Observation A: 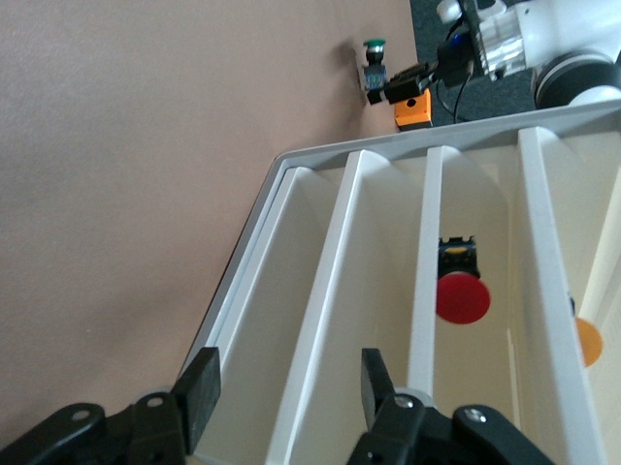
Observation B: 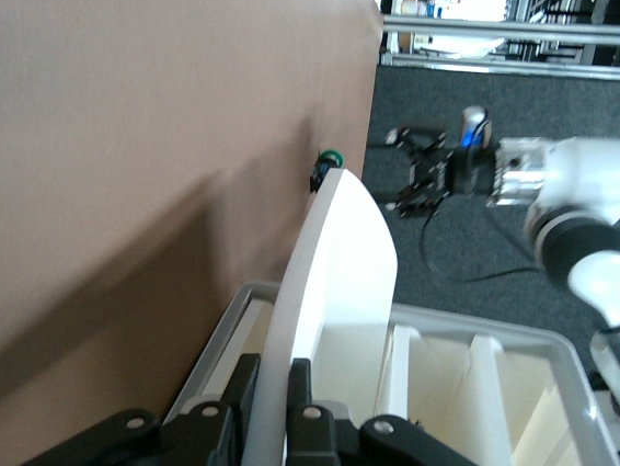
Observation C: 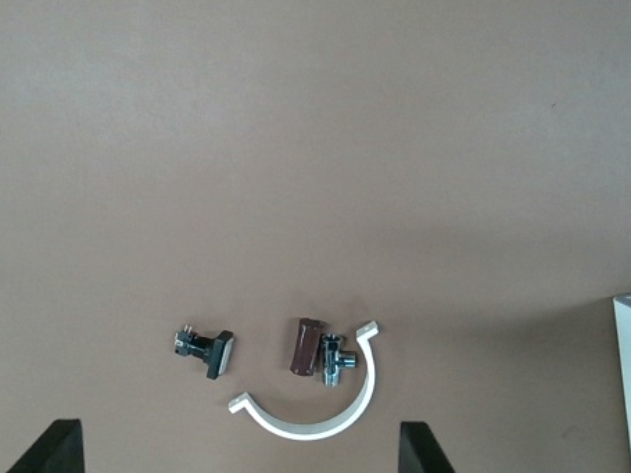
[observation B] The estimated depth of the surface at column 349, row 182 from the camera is 0.27 m.
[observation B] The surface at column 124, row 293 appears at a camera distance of 0.22 m.
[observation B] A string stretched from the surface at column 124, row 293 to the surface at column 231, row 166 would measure 0.15 m.
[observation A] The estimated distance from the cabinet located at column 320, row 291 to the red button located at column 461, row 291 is 0.09 m.
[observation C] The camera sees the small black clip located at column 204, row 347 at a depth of 0.61 m.
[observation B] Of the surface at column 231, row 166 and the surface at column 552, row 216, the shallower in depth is the surface at column 231, row 166.
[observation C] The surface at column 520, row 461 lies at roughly 0.66 m from the camera.
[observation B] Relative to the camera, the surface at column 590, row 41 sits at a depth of 1.32 m.
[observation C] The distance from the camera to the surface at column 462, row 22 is 0.58 m.
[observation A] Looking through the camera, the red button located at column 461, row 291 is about 0.25 m away.
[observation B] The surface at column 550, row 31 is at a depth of 1.34 m.
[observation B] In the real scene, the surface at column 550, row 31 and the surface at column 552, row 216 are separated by 1.13 m, point to point.
